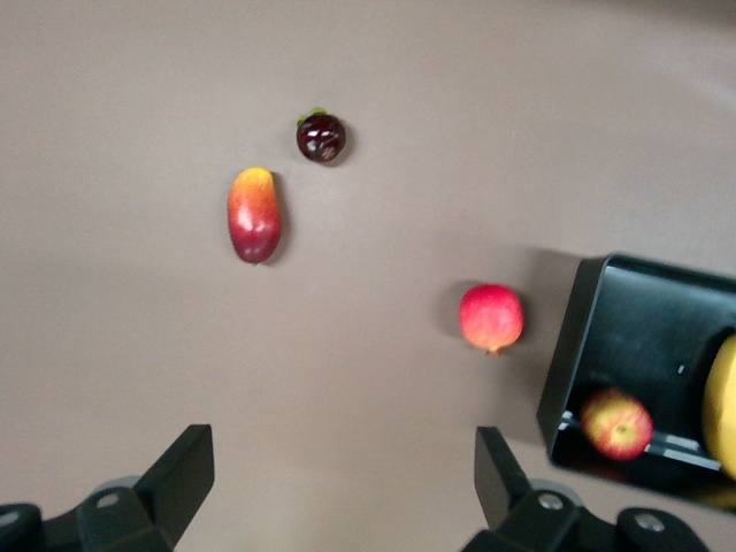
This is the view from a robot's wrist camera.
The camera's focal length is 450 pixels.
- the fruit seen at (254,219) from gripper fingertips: 17 in
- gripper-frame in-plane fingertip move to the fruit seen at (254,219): 5 in left; 4 in up
